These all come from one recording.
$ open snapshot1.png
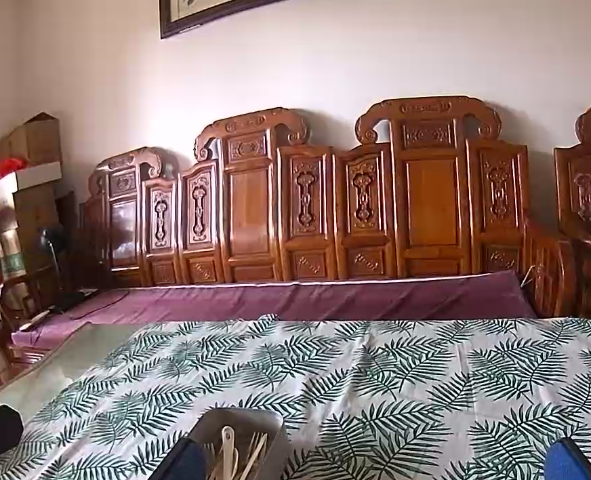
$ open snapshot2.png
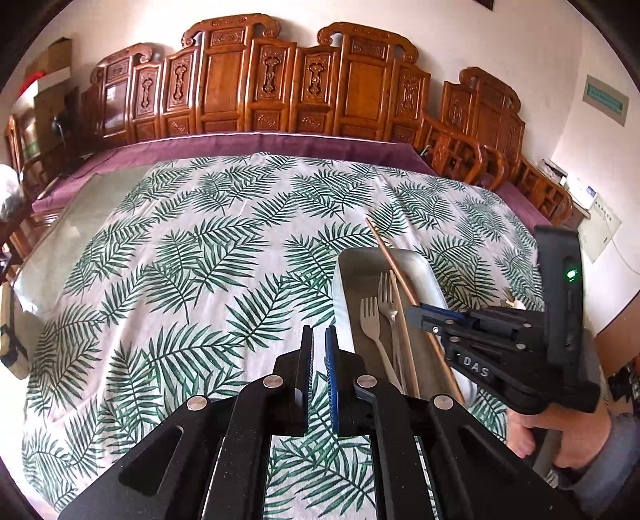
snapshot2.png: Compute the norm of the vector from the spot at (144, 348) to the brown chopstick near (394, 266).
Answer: Close to 0.32 meters.
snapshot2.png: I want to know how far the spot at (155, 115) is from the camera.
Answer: Maybe 0.89 meters.
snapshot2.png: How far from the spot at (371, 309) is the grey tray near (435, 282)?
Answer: Looks like 0.09 meters.
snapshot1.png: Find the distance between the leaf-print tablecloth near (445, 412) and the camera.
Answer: The leaf-print tablecloth near (445, 412) sits about 0.52 meters away.
